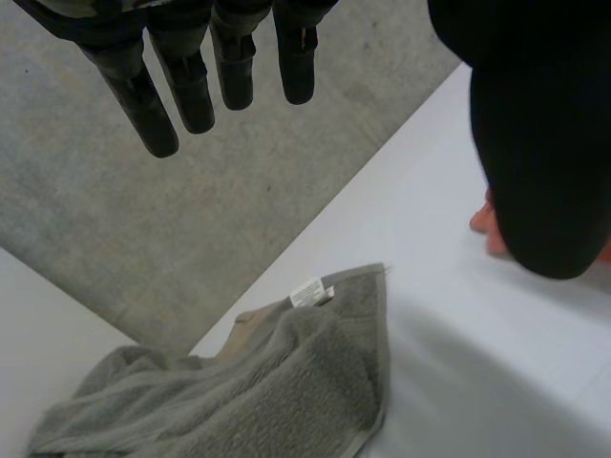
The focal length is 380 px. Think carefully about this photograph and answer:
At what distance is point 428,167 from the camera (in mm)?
486

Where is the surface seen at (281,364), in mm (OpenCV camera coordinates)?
(-18, 97, 273)

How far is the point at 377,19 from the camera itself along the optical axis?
0.67 m

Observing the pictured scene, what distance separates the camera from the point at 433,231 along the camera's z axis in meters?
0.37

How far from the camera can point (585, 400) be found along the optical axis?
0.18m

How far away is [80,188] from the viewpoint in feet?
1.96

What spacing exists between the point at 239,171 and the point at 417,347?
469mm

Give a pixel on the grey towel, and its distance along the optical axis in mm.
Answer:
(286, 382), 257 mm

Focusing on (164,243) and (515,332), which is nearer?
(515,332)

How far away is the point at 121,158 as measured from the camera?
0.61 metres

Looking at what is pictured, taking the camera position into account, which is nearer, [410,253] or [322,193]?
[410,253]

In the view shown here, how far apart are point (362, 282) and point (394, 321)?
0.06 m

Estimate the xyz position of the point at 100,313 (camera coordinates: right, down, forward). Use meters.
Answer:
(-0.353, 0.140, 0.639)

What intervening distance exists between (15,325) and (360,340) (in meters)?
0.45

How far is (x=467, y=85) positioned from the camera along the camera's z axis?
1.980 feet

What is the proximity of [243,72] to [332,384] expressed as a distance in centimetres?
20.7

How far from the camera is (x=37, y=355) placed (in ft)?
1.50

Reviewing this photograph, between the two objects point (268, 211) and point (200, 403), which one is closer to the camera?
point (200, 403)
